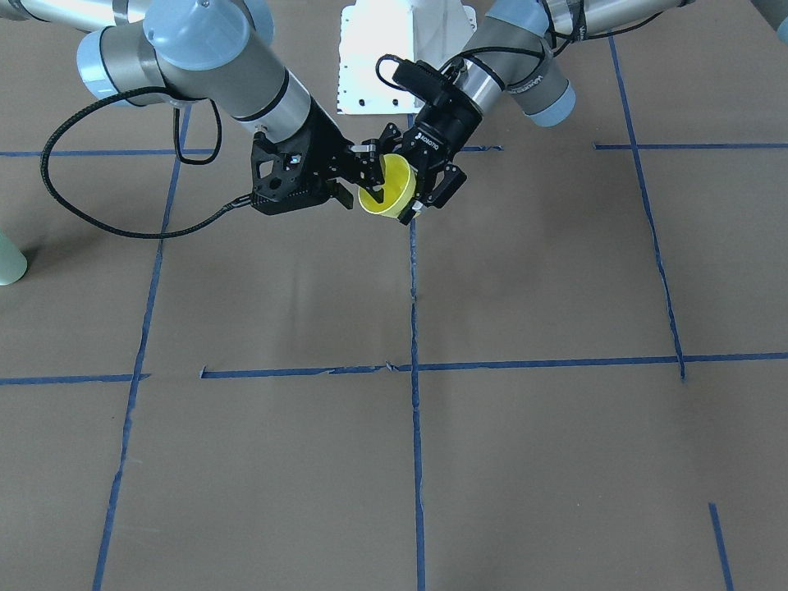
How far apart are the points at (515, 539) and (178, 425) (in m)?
0.484
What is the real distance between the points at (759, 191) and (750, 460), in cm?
47.6
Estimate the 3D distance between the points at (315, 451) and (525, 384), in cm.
31.2
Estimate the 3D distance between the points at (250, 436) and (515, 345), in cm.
39.8
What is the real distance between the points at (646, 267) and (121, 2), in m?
0.797
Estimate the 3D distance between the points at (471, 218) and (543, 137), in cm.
21.7
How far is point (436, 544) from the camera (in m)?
0.738
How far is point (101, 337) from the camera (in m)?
0.838
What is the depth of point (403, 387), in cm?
82.0
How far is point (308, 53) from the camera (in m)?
1.076
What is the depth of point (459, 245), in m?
0.922
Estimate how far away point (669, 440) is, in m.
0.808
